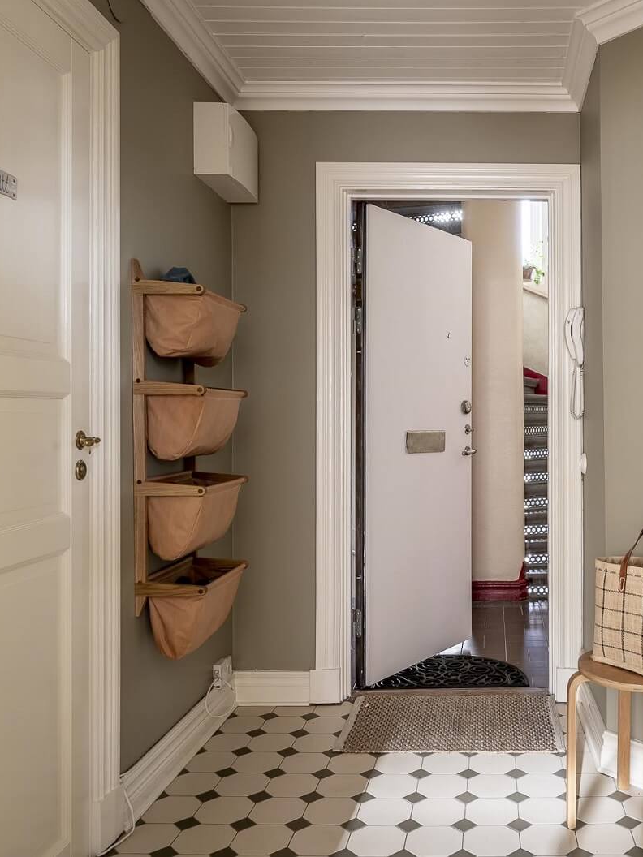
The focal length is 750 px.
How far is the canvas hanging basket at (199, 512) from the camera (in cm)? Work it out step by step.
Opposite edges: (140, 487), (242, 487)
Actual span ≈ 29.6 cm
Apparent span = 242 - 140 = 102 px
Depth = focal length × actual span / apparent span = 750 × 29.6 / 102 = 217.6 cm
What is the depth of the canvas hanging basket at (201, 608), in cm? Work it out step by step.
Opposite edges: (194, 557), (193, 652)
Actual span ≈ 27.8 cm
Apparent span = √((194 - 193)² + (652 - 557)²) = 95 px
Depth = focal length × actual span / apparent span = 750 × 27.8 / 95 = 219.5 cm
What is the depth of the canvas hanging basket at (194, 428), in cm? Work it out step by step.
Opposite edges: (144, 396), (245, 396)
Actual span ≈ 29.3 cm
Apparent span = 245 - 144 = 101 px
Depth = focal length × actual span / apparent span = 750 × 29.3 / 101 = 217.6 cm
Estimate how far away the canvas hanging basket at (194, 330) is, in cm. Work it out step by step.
Opposite edges: (143, 311), (244, 311)
Actual span ≈ 28.9 cm
Apparent span = 244 - 143 = 101 px
Depth = focal length × actual span / apparent span = 750 × 28.9 / 101 = 214.6 cm
